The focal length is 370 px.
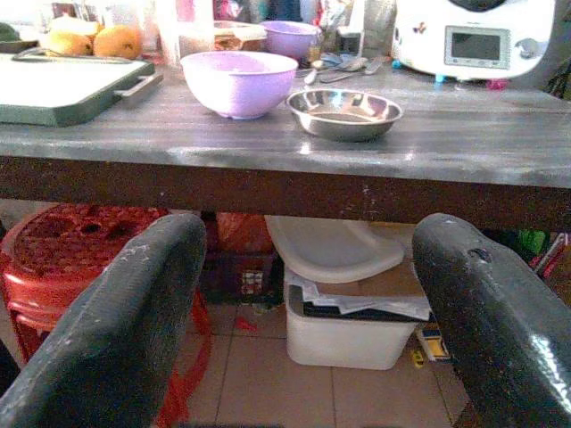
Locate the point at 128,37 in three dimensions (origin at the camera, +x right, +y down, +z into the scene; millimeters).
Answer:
(-308, -341, 688)

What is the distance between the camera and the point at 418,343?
3.313 ft

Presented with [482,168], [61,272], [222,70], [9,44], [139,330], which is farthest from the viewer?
[9,44]

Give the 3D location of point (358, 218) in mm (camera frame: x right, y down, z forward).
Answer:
(79, 4, 410)

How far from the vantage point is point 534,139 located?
0.452 m

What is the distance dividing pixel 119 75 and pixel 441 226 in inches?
22.83

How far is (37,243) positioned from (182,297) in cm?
68.1

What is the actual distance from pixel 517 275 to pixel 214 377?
3.300ft

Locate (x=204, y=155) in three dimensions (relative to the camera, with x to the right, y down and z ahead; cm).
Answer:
(-8.6, -6.0, 37.0)

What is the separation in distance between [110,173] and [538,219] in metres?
0.469

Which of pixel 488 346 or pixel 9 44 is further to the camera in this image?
pixel 9 44

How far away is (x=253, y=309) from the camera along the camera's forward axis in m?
1.146

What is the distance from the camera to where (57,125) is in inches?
15.67

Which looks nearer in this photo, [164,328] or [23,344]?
[164,328]

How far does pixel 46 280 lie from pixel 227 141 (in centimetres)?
40.2

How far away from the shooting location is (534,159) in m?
0.397

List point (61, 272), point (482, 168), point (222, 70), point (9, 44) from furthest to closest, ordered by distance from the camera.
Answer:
point (9, 44), point (61, 272), point (222, 70), point (482, 168)

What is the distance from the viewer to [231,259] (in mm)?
1067

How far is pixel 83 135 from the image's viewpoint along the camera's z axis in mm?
388

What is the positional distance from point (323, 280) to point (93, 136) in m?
0.608

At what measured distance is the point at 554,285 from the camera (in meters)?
0.547

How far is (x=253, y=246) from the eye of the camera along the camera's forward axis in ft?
3.436

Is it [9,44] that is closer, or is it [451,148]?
[451,148]
